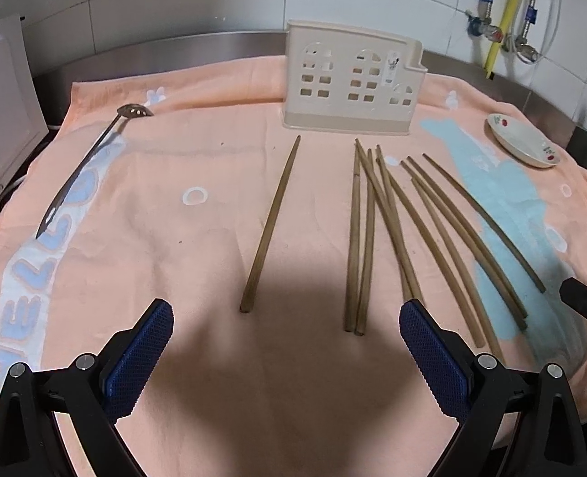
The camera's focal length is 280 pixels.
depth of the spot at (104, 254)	200 mm
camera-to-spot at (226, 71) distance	369 mm
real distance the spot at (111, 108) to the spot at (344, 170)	392 mm
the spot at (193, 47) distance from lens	339 mm
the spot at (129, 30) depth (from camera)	303 mm
